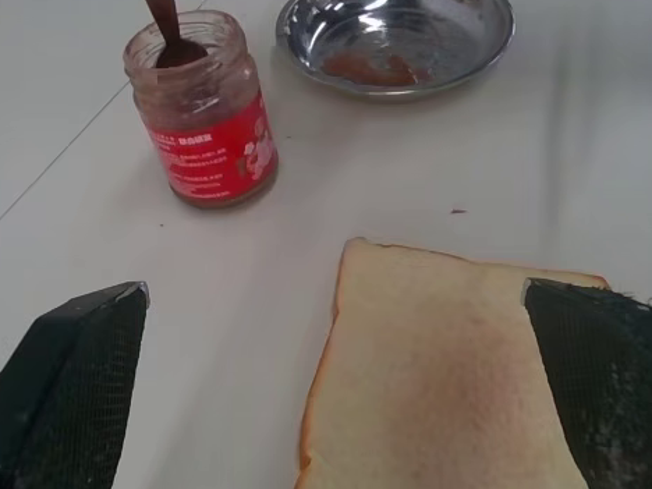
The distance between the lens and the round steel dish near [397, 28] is 353 mm.
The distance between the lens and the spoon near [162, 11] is 209 mm.
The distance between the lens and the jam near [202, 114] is 223 mm.
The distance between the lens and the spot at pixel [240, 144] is 239 mm.
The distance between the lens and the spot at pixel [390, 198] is 264 mm.
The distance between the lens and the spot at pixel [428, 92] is 299 mm.
